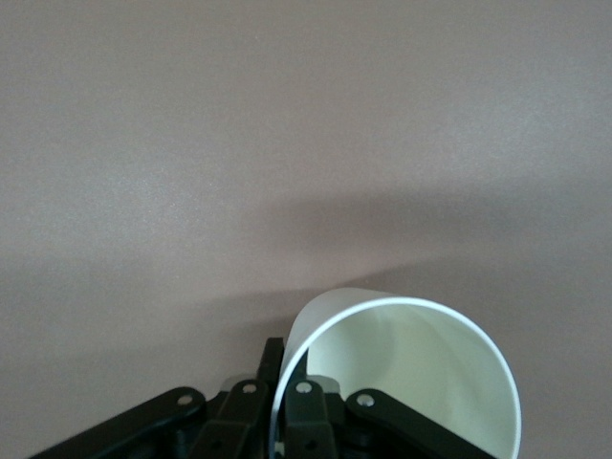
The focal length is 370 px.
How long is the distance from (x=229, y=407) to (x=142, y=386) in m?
0.128

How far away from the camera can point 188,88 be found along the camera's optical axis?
20.0cm

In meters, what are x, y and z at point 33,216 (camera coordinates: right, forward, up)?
(-0.150, 0.200, 0.009)

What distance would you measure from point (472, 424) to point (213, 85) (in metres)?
0.203

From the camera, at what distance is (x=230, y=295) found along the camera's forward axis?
0.207 metres

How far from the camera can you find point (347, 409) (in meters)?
0.110

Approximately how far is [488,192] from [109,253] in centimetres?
21.5

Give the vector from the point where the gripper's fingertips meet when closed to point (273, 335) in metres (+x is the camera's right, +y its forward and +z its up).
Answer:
(-0.009, 0.045, 0.005)

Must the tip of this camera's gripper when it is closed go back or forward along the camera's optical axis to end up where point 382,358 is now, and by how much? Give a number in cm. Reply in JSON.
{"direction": "forward", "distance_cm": 3.5}

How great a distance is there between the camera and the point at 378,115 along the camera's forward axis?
0.673 feet

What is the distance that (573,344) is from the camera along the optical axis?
0.217 metres

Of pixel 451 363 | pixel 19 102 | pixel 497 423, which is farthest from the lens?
pixel 19 102

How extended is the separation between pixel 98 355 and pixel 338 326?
13.4 cm

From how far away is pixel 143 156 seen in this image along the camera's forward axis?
0.201m

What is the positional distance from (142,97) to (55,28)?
0.184ft

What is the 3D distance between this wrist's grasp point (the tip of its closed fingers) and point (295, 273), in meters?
0.059

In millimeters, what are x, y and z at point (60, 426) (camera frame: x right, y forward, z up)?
(-139, 206, -108)

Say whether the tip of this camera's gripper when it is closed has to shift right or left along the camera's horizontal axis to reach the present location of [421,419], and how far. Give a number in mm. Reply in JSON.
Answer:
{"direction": "right", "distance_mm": 41}

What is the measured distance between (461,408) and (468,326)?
0.149ft

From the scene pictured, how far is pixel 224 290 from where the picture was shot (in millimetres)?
206

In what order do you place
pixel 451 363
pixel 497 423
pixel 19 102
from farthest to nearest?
pixel 19 102 > pixel 451 363 > pixel 497 423

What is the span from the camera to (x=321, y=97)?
20.3 cm

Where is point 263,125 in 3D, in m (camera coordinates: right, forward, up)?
(-0.025, 0.203, 0.059)

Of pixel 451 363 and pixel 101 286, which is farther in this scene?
pixel 101 286

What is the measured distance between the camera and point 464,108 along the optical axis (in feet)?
0.680

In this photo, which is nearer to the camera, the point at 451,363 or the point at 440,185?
the point at 451,363
